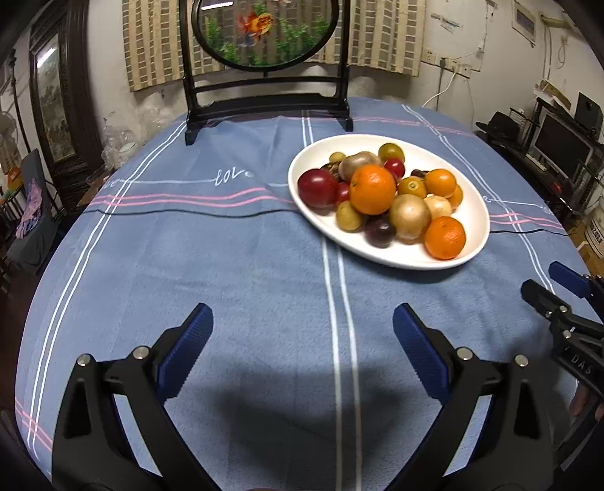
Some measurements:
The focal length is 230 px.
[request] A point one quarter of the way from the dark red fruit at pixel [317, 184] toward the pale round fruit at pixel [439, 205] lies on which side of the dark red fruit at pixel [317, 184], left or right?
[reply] Right.
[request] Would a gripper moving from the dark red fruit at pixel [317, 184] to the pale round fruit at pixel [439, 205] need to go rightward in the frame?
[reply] Yes.
